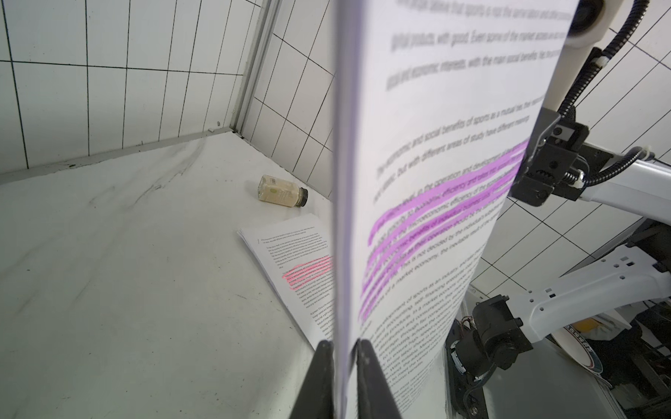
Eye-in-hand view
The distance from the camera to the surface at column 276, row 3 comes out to sixty-two centimetres.
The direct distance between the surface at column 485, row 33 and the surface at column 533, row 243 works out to seventy-five centimetres.
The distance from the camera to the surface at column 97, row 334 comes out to twenty-seven centimetres.
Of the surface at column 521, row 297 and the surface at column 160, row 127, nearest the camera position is the surface at column 521, row 297.
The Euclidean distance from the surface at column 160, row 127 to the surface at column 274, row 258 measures thirty-eight centimetres.
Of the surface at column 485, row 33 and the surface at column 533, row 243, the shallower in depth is the surface at column 485, row 33.
